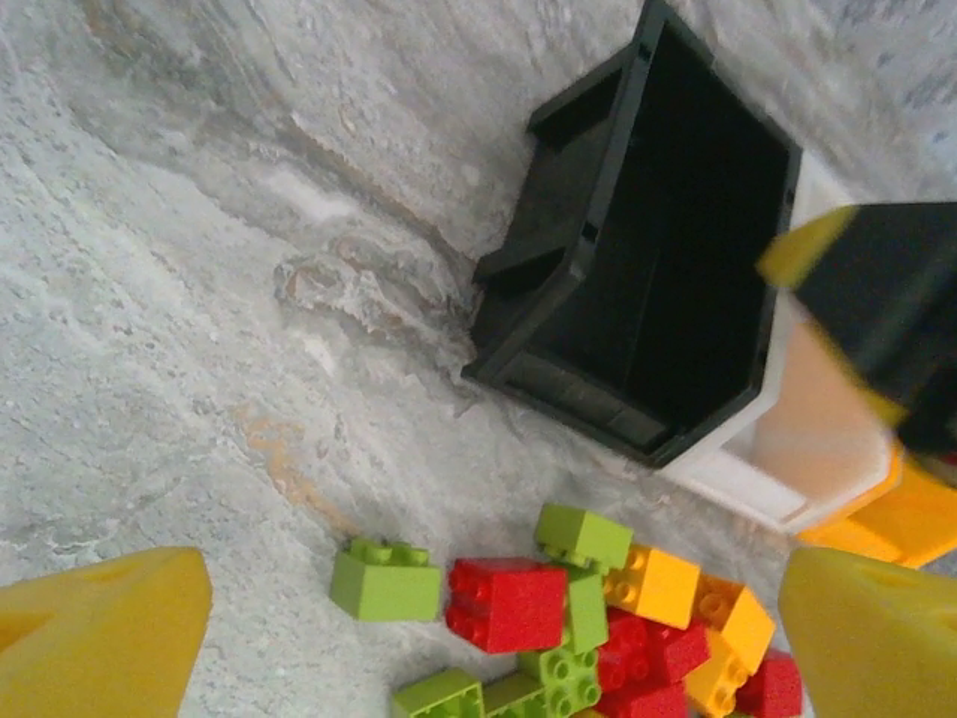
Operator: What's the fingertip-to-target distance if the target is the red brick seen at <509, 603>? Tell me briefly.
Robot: The red brick seen at <509, 603> lies roughly 15.9 centimetres from the fingertips.
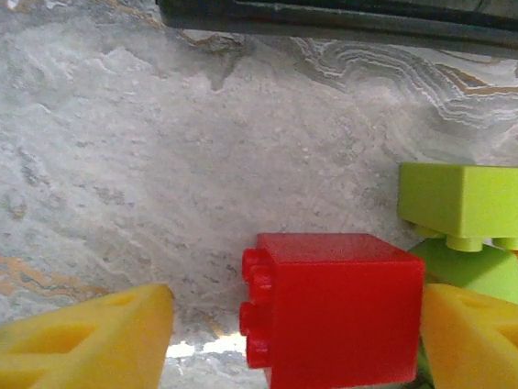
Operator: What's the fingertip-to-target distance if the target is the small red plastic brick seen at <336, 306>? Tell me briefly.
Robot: The small red plastic brick seen at <336, 306> lies roughly 1.3 centimetres from the fingertips.
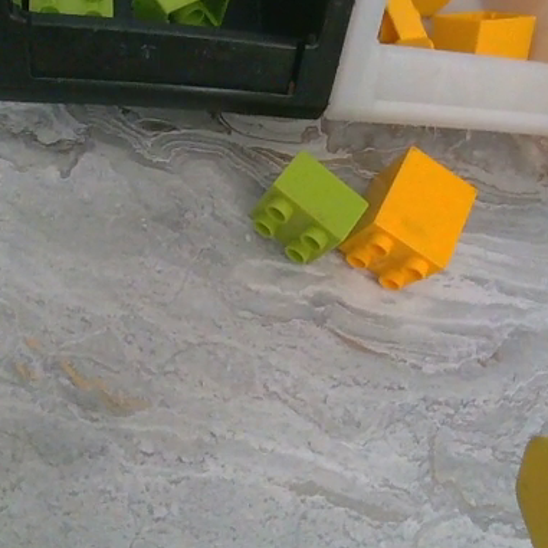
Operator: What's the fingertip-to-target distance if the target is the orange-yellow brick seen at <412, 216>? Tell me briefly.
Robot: The orange-yellow brick seen at <412, 216> lies roughly 13.9 centimetres from the fingertips.
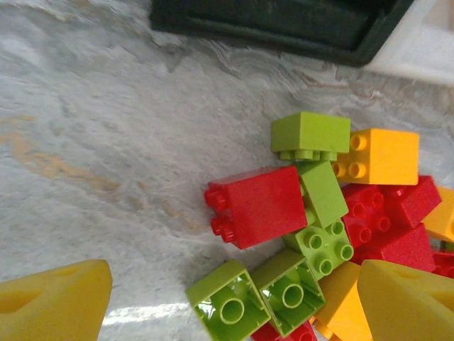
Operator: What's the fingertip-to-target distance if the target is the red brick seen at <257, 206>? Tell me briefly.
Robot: The red brick seen at <257, 206> lies roughly 4.5 centimetres from the fingertips.
